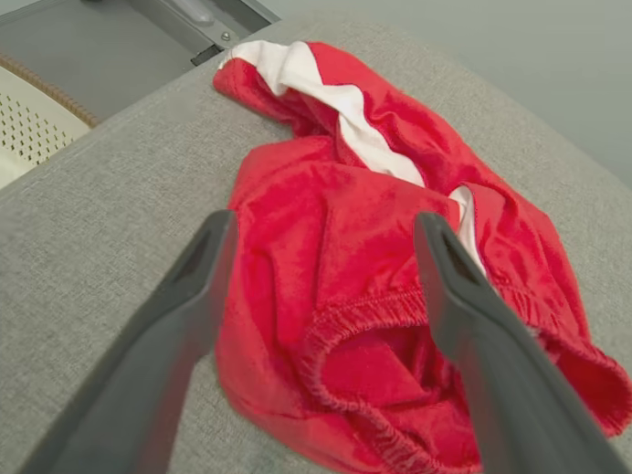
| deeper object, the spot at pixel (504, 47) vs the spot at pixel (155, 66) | The spot at pixel (155, 66). |
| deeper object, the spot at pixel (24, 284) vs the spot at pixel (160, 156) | The spot at pixel (160, 156). |
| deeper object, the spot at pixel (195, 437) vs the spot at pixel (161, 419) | The spot at pixel (195, 437). |
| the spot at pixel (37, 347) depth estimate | 17 cm. |
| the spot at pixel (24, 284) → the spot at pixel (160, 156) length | 9 cm. |
